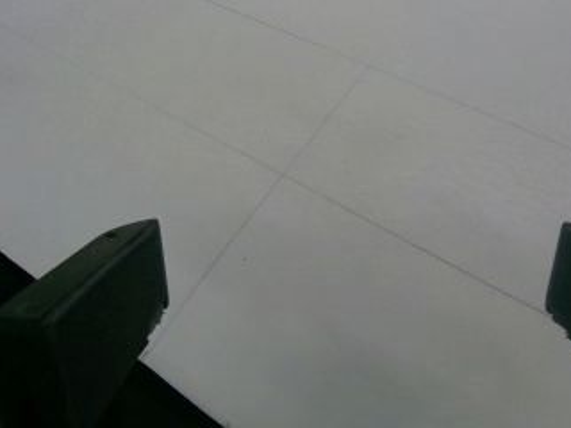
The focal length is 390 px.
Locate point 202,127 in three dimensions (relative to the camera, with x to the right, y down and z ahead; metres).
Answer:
(-0.047, -0.050, 0.229)

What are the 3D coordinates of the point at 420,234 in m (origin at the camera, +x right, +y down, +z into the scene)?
(0.066, 0.010, 0.184)

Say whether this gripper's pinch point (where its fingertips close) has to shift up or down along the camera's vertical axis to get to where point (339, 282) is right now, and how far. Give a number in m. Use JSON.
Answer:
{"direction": "down", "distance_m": 0.025}

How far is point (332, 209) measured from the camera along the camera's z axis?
0.20 meters

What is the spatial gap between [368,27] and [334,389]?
219 millimetres

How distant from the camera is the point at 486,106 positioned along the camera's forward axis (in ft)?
0.70

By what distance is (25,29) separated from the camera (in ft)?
0.93

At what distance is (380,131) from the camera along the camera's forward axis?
213 millimetres

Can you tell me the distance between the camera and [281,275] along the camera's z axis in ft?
0.60

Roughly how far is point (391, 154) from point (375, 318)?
8.8 cm

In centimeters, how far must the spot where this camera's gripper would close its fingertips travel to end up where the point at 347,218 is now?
8.2

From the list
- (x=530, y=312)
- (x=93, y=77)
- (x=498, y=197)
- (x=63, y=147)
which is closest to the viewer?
(x=530, y=312)

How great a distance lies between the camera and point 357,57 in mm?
239

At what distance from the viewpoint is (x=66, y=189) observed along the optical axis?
0.721 feet

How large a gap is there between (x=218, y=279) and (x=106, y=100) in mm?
140

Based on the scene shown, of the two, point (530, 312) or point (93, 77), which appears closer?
point (530, 312)

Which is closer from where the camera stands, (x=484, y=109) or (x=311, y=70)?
(x=484, y=109)

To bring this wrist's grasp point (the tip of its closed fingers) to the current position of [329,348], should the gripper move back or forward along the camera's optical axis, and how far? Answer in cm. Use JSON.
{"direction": "forward", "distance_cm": 5.6}

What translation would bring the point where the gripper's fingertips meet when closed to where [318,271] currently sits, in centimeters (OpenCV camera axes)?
(-0.3, 2.1, 7.1)

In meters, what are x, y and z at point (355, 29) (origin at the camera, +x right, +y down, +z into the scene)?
(0.047, -0.122, 0.251)

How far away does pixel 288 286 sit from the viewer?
18.1cm

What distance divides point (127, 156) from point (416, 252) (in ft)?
0.54

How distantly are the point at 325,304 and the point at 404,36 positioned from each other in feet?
0.59

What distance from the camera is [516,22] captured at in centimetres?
23.9

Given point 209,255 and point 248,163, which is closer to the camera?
point 209,255

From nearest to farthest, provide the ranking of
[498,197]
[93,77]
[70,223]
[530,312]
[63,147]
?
[530,312], [498,197], [70,223], [63,147], [93,77]

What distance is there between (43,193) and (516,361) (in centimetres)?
24.7
